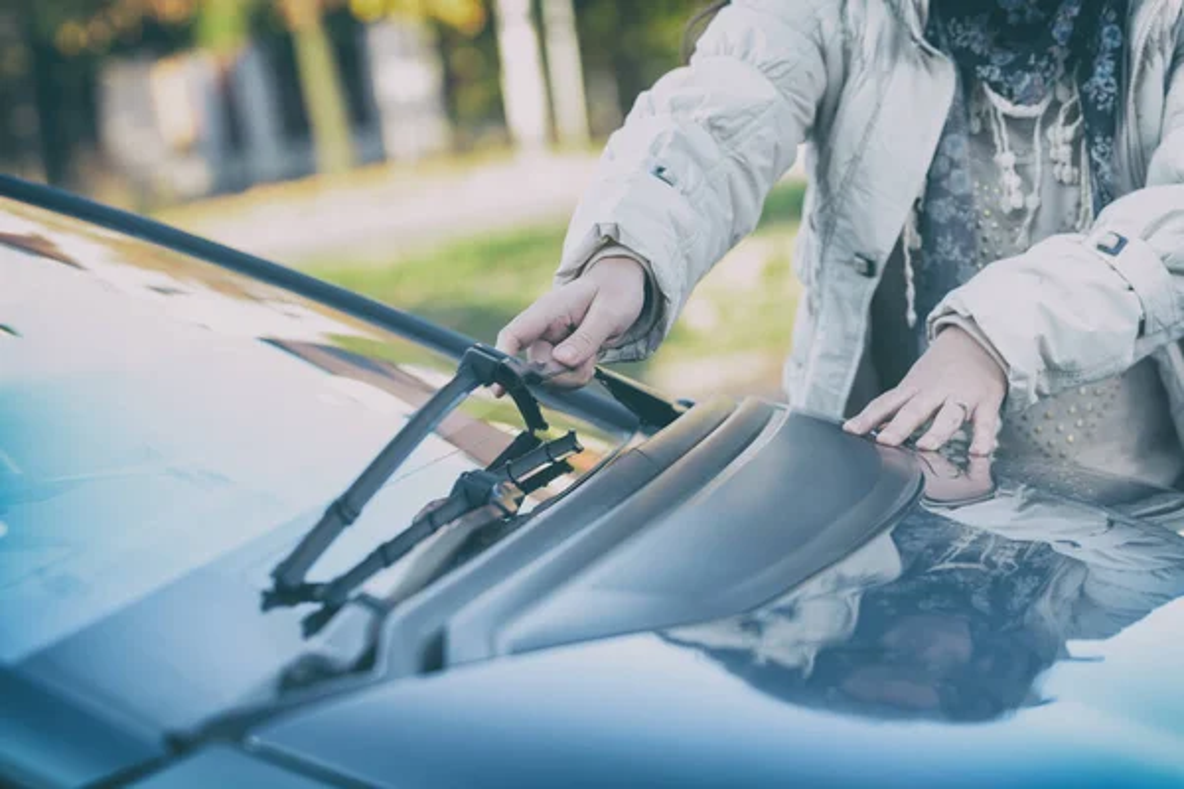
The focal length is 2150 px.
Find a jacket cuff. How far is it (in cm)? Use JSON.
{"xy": [654, 290], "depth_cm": 220.5}
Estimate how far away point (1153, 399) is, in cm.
230.7
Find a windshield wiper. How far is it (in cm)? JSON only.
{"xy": [397, 452], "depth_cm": 190.0}
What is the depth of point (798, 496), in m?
1.938
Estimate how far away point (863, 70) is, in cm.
229.9
